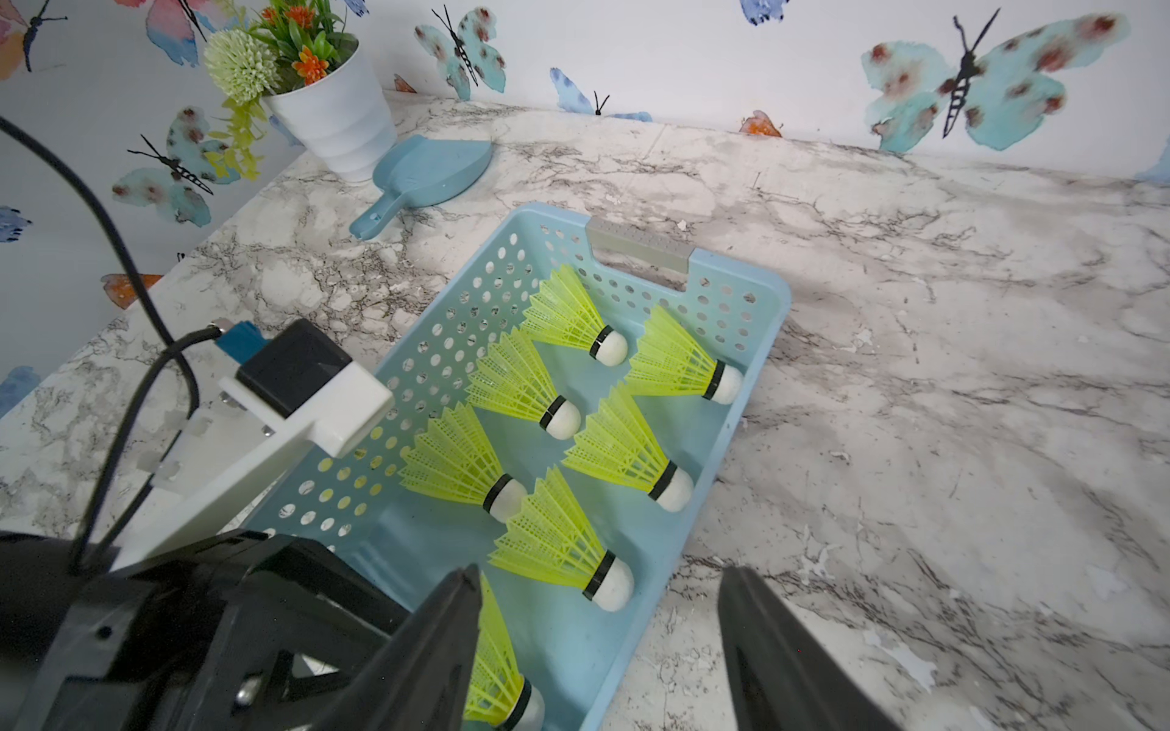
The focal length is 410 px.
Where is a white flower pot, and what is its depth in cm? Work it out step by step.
Position in the image: (335, 113)
Opposite edges: (304, 144), (386, 100)
Size in pixels = √((386 - 304)² + (144 - 100)²) = 93 px
True size ≈ 10.8 cm
Distance = focal length · true size / size in pixels = 410 · 10.8 / 93 = 47.6 cm
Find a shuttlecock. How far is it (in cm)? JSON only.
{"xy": [550, 549], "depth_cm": 24.8}
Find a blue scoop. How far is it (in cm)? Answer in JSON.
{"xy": [420, 176], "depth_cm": 51.1}
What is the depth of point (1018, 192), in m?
0.340
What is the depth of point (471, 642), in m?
0.083
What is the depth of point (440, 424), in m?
0.298
